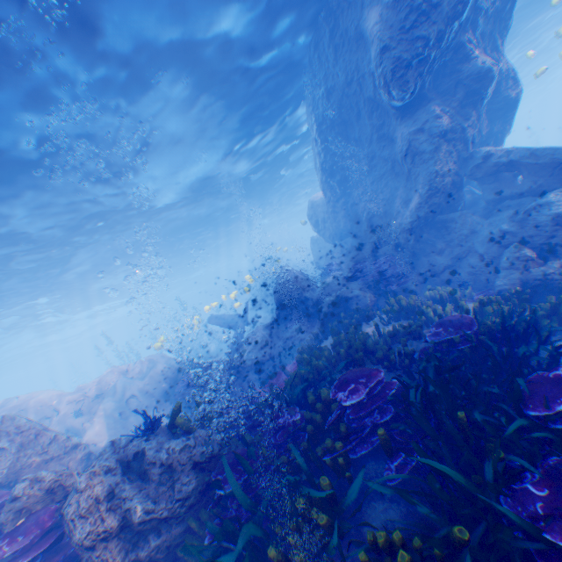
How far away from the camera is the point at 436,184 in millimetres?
10383

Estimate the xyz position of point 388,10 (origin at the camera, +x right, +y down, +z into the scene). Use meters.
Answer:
(3.32, -8.35, 8.66)

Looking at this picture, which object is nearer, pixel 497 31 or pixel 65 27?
pixel 65 27

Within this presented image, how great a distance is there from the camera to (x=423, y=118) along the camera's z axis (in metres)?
10.3

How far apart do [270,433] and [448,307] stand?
20.2ft

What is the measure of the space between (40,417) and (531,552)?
1898 centimetres

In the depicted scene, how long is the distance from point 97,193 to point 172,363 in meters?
10.5

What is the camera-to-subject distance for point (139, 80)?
9.48m

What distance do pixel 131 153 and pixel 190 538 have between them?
14.0 m

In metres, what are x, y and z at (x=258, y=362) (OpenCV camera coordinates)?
(-1.13, 4.09, 14.16)

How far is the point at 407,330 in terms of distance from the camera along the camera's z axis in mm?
7980

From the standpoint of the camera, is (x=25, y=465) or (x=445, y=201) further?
(x=445, y=201)

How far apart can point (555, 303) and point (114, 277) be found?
112 feet

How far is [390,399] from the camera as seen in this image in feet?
17.0

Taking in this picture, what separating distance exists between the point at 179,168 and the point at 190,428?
14.6 metres

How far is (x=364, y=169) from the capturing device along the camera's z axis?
13.7 metres

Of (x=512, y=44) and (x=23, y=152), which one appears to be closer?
(x=23, y=152)

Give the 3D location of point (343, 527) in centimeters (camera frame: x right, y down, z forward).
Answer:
(78, 304, 347)

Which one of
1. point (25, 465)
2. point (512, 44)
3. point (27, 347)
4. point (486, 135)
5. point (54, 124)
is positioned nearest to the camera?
point (25, 465)

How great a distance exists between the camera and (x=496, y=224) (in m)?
9.96

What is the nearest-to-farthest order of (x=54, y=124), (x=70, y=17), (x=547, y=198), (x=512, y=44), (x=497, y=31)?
(x=70, y=17) → (x=547, y=198) → (x=54, y=124) → (x=497, y=31) → (x=512, y=44)

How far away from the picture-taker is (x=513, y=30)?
20.5m

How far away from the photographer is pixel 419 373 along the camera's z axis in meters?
4.53
